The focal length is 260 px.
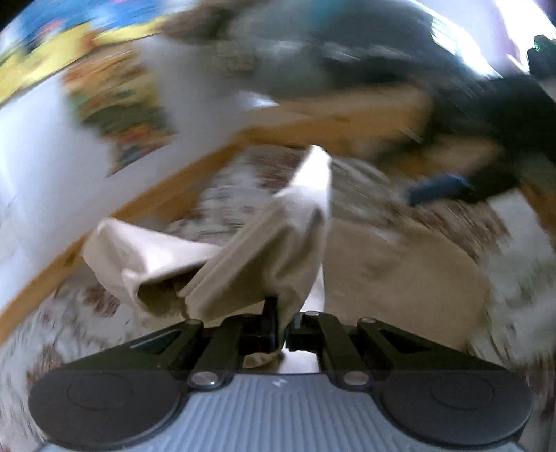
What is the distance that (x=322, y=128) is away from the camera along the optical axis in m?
0.553

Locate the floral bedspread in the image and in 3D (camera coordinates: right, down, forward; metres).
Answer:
(243,195), at (-0.079, -0.101, 0.555)

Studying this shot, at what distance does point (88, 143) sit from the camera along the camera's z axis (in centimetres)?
50.5

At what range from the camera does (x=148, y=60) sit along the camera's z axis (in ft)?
1.773

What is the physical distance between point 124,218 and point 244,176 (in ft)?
1.038

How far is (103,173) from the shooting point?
551mm

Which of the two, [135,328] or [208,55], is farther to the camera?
[208,55]

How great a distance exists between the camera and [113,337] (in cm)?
41.9

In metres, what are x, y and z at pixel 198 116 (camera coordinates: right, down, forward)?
(-0.243, -0.374, 0.688)

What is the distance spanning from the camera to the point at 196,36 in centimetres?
45.2

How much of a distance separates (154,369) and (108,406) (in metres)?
0.020

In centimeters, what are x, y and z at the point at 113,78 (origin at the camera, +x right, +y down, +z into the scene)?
(-45.6, -44.9, 49.6)

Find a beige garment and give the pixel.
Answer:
[264,243]

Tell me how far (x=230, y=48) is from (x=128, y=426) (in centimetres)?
63.5

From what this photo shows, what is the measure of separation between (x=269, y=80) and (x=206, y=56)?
21.7 centimetres

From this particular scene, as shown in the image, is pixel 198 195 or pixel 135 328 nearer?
pixel 135 328

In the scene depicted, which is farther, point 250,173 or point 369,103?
point 250,173

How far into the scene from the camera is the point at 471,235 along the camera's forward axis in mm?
270

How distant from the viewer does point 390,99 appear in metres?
0.413
